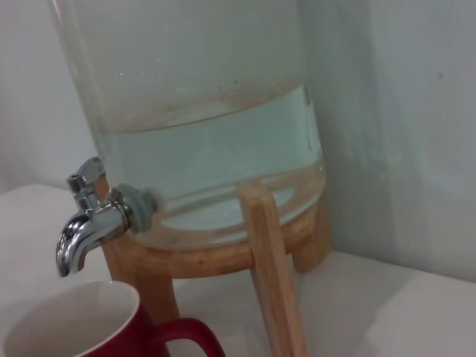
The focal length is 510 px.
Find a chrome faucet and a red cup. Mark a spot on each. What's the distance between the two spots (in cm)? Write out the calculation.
Chrome faucet: at (86, 230), depth ≈ 30.2 cm
Red cup: at (83, 326), depth ≈ 33.0 cm
Difference across the image ≈ 6.6 cm
Depth difference = 33.0 - 30.2 = 2.8 cm
Total distance = sqrt(difference across the image^2 + depth difference^2) = sqrt(6.6^2 + 2.8^2) = 7.2 cm
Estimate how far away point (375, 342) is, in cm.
36.7
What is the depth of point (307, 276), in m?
0.461
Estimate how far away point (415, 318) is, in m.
0.383
